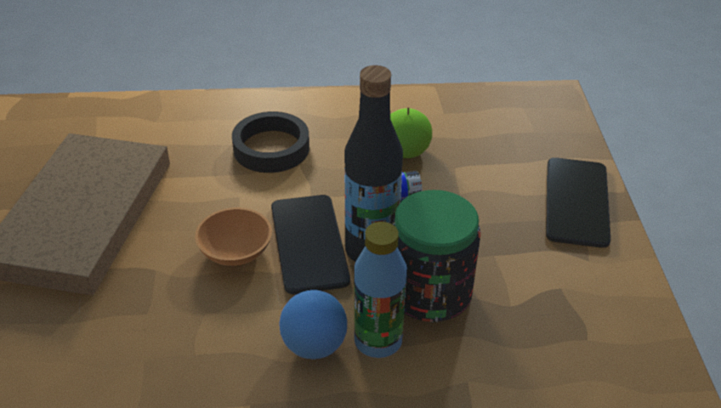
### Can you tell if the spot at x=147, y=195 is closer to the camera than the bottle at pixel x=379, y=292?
no

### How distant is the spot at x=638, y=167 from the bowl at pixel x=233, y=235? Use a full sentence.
A straight line from the bowl at pixel x=233, y=235 to the spot at x=638, y=167 would be 1.49 m long.

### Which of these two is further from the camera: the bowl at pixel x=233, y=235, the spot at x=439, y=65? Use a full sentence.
Comparing the bowl at pixel x=233, y=235 with the spot at x=439, y=65, the object at greater depth is the spot at x=439, y=65.

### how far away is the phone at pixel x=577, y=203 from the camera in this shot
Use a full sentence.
The distance from the camera to the phone at pixel x=577, y=203 comes out to 1.01 m.

